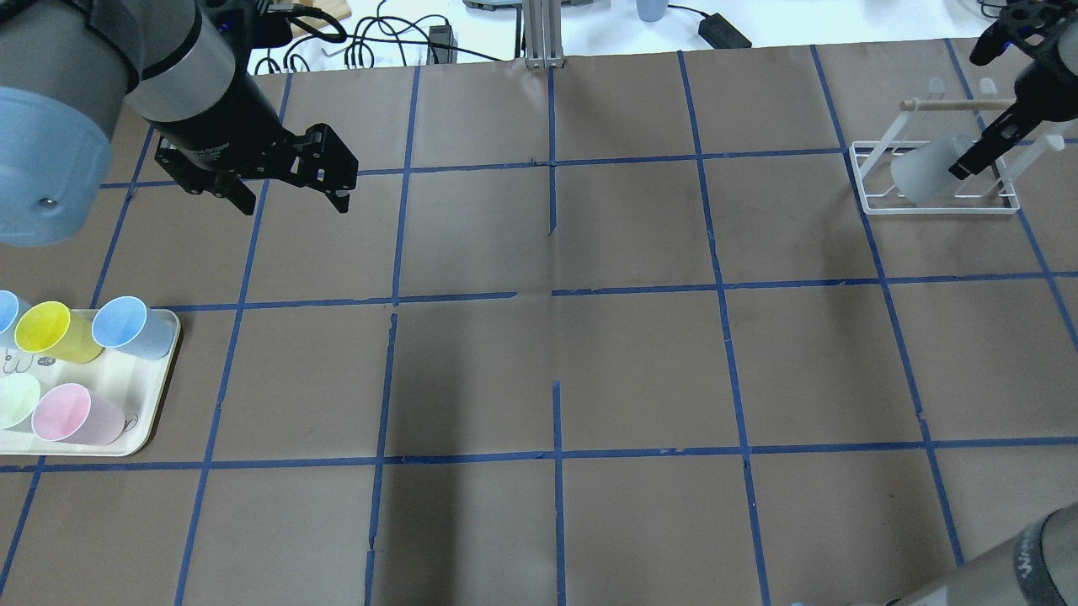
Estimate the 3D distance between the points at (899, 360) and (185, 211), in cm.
113.1
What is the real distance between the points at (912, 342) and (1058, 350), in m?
0.186
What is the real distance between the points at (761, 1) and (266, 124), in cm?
113.6
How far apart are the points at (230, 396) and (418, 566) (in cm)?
36.6
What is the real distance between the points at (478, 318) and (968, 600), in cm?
64.5
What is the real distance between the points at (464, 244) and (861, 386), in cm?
60.7
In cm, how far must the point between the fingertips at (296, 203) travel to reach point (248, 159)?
12.4
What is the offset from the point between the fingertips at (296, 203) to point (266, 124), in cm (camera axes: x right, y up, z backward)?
2.9, 3.8, 12.3
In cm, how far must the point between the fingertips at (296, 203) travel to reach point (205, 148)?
14.5
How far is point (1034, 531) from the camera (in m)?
0.322
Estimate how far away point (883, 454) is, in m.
0.768
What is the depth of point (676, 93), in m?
1.031
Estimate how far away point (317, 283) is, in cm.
91.2
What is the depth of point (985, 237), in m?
0.883
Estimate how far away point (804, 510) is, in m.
0.742
